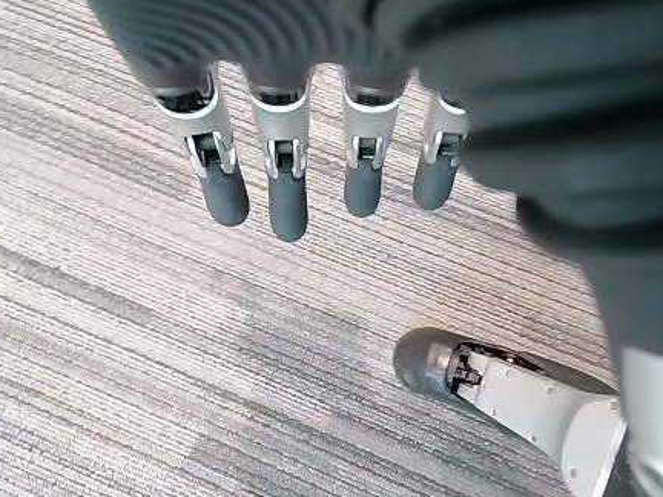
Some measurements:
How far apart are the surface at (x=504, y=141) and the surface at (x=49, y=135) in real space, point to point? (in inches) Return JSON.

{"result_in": 21.4}

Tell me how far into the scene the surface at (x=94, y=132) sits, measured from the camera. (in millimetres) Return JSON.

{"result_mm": 492}

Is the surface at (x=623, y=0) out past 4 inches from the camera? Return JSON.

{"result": false}

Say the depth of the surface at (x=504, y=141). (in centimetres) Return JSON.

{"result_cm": 5.9}

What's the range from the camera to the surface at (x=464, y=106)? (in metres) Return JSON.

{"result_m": 0.060}

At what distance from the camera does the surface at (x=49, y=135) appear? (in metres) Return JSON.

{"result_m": 0.489}

